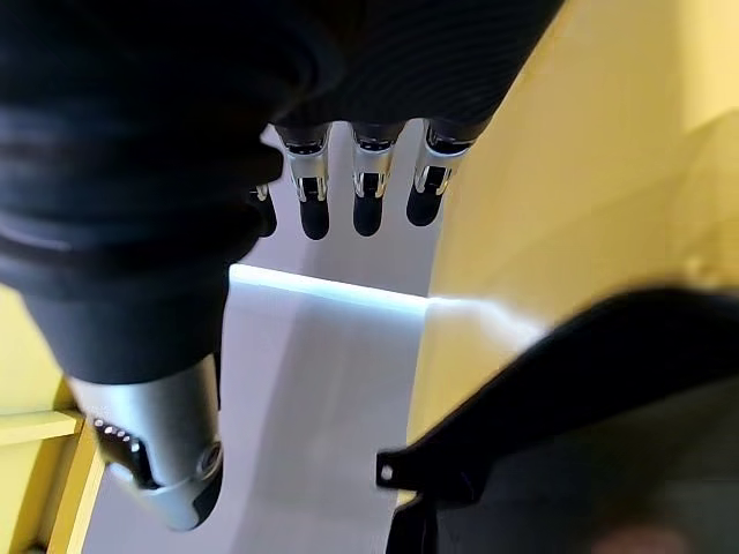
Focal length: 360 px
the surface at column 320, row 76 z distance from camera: 5.9 cm
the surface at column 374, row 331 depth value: 61.2 cm
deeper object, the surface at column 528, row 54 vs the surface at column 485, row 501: the surface at column 485, row 501
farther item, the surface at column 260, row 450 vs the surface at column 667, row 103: the surface at column 260, row 450
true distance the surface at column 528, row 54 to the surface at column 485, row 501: 14.8 cm
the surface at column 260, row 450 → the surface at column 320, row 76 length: 59.9 cm
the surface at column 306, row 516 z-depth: 54.7 cm
